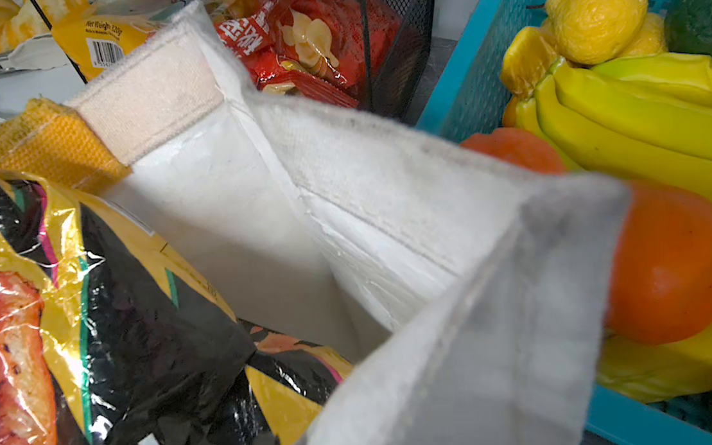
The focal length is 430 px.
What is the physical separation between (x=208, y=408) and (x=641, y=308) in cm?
19.8

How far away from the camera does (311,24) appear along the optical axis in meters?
0.33

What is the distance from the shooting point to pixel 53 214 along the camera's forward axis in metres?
0.11

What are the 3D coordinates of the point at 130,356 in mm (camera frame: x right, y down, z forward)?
(-66, 36, 117)

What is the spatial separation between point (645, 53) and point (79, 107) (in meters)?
0.37

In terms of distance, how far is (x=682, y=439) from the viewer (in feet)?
0.55

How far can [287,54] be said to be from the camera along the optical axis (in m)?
0.33

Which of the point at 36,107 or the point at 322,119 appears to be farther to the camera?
the point at 36,107

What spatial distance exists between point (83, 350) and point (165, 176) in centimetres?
7.7

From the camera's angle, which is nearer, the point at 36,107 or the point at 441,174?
the point at 441,174

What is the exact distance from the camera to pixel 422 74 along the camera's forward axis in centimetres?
42.1

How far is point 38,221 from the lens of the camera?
4.36 inches

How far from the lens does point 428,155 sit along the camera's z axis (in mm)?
77

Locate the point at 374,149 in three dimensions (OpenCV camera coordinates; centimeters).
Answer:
(0.3, -1.4, 8.8)

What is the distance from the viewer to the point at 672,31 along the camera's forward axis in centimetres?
32.5

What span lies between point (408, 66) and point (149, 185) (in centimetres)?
27.2

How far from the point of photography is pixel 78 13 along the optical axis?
342 mm

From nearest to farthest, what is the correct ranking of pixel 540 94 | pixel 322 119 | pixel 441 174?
pixel 441 174
pixel 322 119
pixel 540 94

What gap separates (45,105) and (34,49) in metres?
0.45

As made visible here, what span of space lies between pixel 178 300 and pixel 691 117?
12.46 inches

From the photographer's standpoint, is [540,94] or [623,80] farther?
[623,80]

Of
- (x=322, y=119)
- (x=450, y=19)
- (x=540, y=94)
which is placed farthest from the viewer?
(x=450, y=19)

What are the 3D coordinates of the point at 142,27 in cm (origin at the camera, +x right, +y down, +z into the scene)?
(-17.3, -14.8, 32.7)
